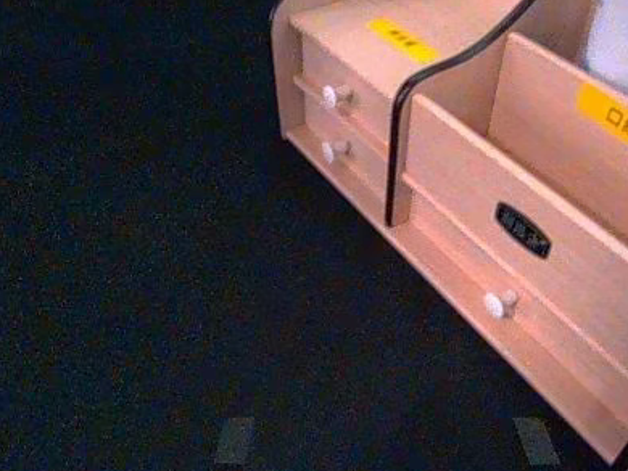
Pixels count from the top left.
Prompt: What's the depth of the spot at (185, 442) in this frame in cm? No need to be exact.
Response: 27cm

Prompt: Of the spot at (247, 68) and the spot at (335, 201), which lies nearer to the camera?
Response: The spot at (335, 201)

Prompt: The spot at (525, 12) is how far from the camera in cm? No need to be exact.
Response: 29cm

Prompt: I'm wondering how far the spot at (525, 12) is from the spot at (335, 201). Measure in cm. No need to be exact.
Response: 14cm

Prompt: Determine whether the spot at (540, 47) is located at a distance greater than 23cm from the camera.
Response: Yes

